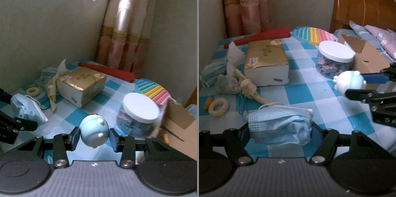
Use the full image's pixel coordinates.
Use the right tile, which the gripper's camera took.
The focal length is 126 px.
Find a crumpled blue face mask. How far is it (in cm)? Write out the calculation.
Pixel: (279, 126)
Edge pixels: (248, 123), (312, 127)
Size in the image = √((312 - 248)² + (127 - 123)²) = 64 px
True size ≈ 6.7 cm
Depth = focal length × true size / size in the image = 126 × 6.7 / 64 = 13.2 cm
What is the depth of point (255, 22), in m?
0.537
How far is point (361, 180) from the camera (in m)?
0.038
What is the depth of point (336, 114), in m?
0.241
